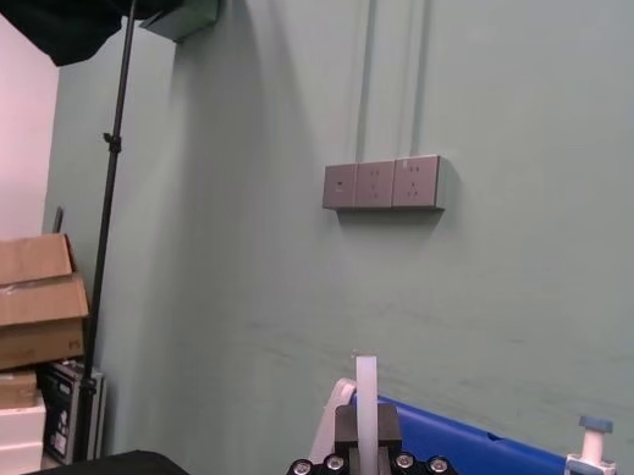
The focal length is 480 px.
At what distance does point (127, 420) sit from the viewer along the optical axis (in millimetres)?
1575

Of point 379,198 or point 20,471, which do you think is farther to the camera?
point 20,471

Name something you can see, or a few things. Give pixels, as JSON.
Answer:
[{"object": "rod", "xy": [367, 403]}]

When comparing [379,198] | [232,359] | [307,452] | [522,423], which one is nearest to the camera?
[522,423]

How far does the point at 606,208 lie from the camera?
2.071ft

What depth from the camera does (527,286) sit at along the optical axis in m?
0.70

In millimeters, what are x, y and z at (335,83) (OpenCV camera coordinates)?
(39, -326, 1024)

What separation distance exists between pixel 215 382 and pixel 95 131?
1318 millimetres

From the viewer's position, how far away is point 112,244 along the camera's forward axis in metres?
1.77

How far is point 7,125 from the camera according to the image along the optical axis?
2309mm

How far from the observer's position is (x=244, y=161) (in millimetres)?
1229

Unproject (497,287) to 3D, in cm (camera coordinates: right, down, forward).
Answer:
(27.9, 7.7, 72.9)

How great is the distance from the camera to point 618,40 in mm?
640

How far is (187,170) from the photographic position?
1.43 m

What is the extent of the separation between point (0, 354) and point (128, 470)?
1.12m

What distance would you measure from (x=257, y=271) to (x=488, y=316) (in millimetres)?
588

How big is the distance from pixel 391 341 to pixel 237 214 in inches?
21.93

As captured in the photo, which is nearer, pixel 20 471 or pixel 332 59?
pixel 332 59
